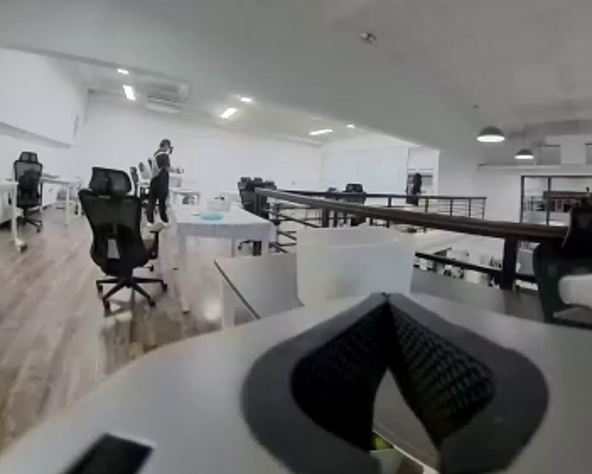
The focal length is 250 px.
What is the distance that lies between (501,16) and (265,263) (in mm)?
3698

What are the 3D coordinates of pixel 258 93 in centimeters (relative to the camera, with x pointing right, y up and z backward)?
(-53.3, 167.9, -281.8)

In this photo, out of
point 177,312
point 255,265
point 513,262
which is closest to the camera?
point 513,262

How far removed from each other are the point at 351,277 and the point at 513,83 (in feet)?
15.749

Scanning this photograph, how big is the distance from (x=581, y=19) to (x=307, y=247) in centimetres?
401.8

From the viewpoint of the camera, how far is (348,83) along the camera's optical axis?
3.127m

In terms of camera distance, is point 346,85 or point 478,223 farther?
point 346,85

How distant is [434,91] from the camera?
3663 millimetres

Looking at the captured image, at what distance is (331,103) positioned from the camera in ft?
10.478

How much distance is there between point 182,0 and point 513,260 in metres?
3.624

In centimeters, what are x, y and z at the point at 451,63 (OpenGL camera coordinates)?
(234.8, 272.3, -284.8)

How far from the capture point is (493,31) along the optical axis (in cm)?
187.4

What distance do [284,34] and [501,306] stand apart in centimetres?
343.1

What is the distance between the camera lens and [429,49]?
8.906 feet

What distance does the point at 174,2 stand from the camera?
2.025 m

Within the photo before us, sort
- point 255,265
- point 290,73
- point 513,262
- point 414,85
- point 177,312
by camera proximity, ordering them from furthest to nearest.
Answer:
point 414,85
point 290,73
point 177,312
point 255,265
point 513,262

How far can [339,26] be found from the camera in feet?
8.804

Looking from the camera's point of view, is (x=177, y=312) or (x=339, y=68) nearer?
(x=177, y=312)

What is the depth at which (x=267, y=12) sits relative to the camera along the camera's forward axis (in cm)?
237.6

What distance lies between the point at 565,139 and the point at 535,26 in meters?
3.210

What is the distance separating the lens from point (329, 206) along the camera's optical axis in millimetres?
1827

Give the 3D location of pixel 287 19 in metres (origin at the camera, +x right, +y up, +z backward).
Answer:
(-0.291, 2.622, -2.476)
